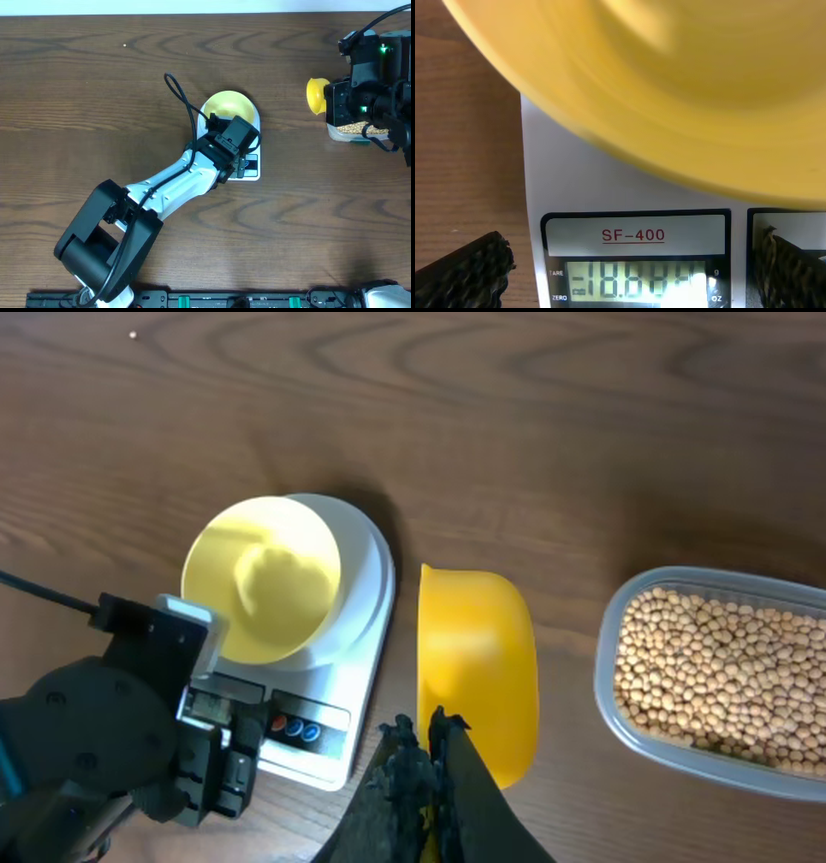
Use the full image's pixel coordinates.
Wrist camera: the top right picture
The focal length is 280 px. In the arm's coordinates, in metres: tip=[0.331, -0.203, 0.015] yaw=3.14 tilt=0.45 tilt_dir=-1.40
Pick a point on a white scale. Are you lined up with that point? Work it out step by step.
White scale: pixel (616, 184)
Spot straight below the gripper: (633, 248)
Offset right in the image: about -0.007 m
Offset up in the image: about 0.023 m
Image right, in the arm's axes = (cos(yaw), sin(yaw)) = (cos(3.14), sin(3.14)) = (-1.000, 0.002)
Image up, in the arm's axes = (-sin(yaw), cos(yaw)) = (-0.002, -1.000)
Move = offset right * image right + offset up * image up = -0.007 * (-1.000, 0.002) + 0.023 * (-0.002, -1.000) = (0.007, -0.023) m
Target = tip + move = (0.331, -0.203) + (0.007, -0.023) = (0.338, -0.226) m
Distance to move = sqrt(0.007^2 + (-0.023)^2) = 0.024 m
Lined up (within 0.02 m)? 0.024 >= 0.02, so no
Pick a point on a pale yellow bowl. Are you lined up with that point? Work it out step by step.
Pale yellow bowl: pixel (702, 86)
Spot straight below the gripper: (633, 248)
Offset right in the image: about 0.021 m
Offset up in the image: about 0.054 m
Image right, in the arm's axes = (cos(yaw), sin(yaw)) = (cos(3.14), sin(3.14)) = (-1.000, 0.002)
Image up, in the arm's axes = (-sin(yaw), cos(yaw)) = (-0.002, -1.000)
Move = offset right * image right + offset up * image up = 0.021 * (-1.000, 0.002) + 0.054 * (-0.002, -1.000) = (-0.021, -0.054) m
Target = tip + move = (0.331, -0.203) + (-0.021, -0.054) = (0.310, -0.257) m
Distance to move = sqrt((-0.021)^2 + (-0.054)^2) = 0.058 m
Lined up (within 0.02 m)? 0.058 >= 0.02, so no
